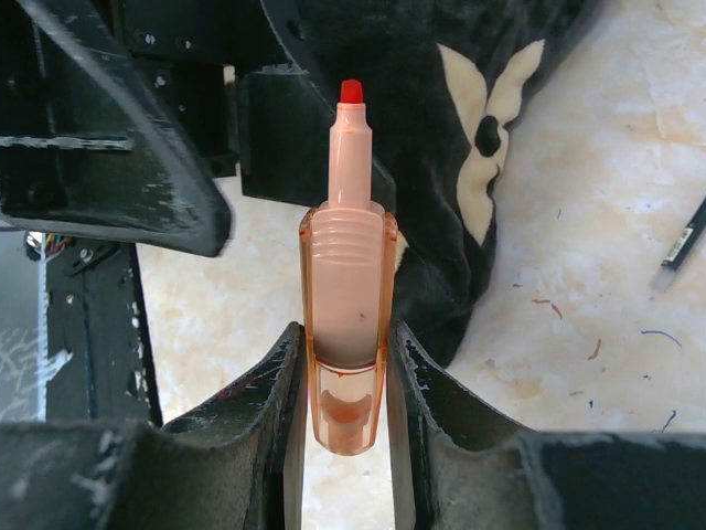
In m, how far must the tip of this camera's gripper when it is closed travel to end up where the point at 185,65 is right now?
0.117

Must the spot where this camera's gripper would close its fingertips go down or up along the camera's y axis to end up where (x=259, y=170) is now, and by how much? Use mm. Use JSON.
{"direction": "up", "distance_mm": 57}

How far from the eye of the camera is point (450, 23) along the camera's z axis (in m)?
0.276

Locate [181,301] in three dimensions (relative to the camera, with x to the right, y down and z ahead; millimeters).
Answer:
(-162, 35, 454)

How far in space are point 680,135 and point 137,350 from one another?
0.481 m

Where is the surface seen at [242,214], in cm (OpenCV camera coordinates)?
(-10.8, -4.9, 46.9)

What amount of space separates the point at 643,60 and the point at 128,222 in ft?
1.293

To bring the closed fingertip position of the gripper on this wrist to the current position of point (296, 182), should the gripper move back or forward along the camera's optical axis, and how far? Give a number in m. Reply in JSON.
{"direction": "forward", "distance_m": 0.022}

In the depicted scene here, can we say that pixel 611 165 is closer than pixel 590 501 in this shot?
No

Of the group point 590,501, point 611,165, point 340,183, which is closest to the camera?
point 590,501

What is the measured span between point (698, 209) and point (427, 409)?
0.303 metres

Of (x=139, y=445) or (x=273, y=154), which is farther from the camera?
(x=273, y=154)

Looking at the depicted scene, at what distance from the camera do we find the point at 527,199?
0.352 metres

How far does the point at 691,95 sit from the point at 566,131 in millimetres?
86

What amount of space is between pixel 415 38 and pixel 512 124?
0.152m

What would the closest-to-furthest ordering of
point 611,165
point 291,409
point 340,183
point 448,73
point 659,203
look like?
point 291,409
point 340,183
point 448,73
point 659,203
point 611,165

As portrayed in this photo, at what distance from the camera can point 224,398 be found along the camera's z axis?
0.090 metres

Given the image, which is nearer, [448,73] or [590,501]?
[590,501]

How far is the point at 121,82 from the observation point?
0.111 metres

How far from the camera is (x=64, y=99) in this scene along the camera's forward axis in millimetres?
131

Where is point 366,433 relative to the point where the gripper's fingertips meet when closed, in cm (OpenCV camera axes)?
(0.5, 3.2, 0.2)

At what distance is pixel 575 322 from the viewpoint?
30.4 cm

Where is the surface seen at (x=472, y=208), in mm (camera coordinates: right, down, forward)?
(83, -39, 328)

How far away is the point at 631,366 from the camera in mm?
281

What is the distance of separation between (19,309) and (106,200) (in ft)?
1.716

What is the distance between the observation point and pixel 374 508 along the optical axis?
0.308 m

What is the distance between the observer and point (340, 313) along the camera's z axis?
0.431 ft
